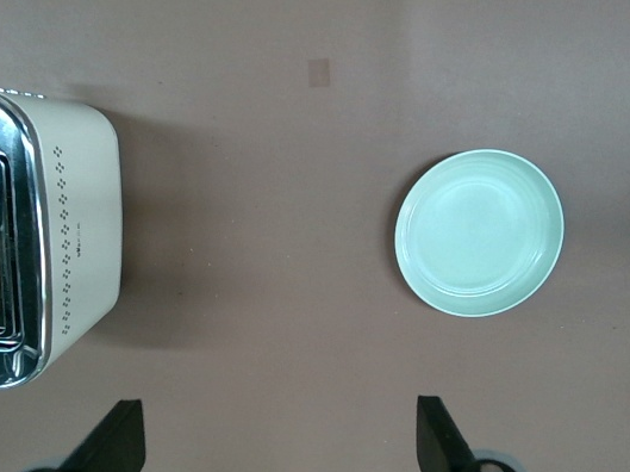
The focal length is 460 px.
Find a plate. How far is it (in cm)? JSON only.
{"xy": [479, 225], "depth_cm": 54.7}
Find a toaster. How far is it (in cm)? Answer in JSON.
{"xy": [24, 166], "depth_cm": 34.8}
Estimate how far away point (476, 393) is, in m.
0.601
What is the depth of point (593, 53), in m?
0.518
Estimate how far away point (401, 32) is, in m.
0.508
